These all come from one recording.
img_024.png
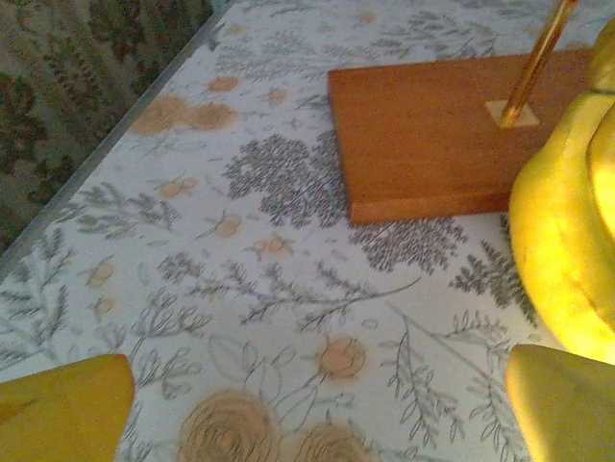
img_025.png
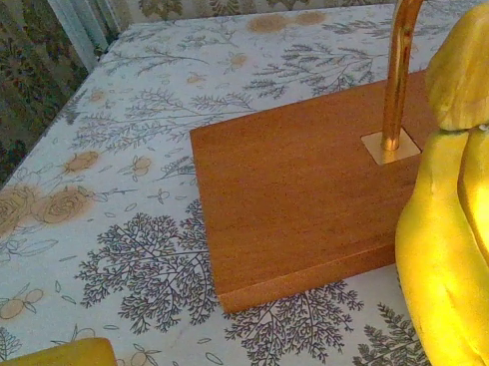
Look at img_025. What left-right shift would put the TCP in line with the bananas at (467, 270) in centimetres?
5.7 right
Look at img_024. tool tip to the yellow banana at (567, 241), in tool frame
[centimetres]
10.4 right, 0.1 up, 6.7 forward
